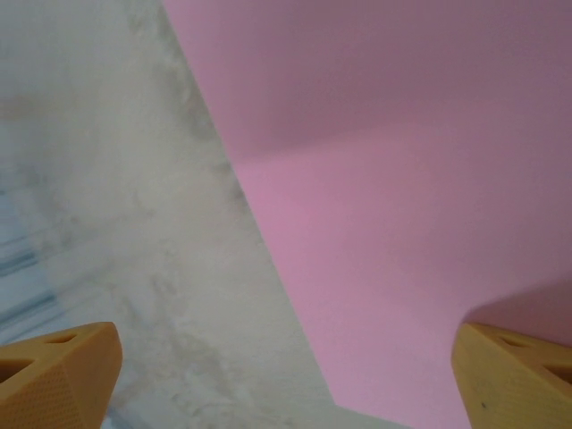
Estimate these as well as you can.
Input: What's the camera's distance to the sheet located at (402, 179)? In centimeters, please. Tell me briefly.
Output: Measured from the camera, the sheet located at (402, 179) is 8.7 centimeters away.
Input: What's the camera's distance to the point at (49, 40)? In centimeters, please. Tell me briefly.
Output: Measured from the camera, the point at (49, 40) is 19.8 centimeters away.
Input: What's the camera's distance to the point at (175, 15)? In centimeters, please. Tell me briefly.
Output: Measured from the camera, the point at (175, 15) is 12.0 centimeters away.
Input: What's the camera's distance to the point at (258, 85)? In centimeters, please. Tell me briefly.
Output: Measured from the camera, the point at (258, 85) is 10.7 centimeters away.
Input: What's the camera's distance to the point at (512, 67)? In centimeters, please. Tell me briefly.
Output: Measured from the camera, the point at (512, 67) is 6.5 centimeters away.
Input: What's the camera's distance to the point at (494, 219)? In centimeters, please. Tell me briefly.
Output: Measured from the camera, the point at (494, 219) is 7.7 centimeters away.
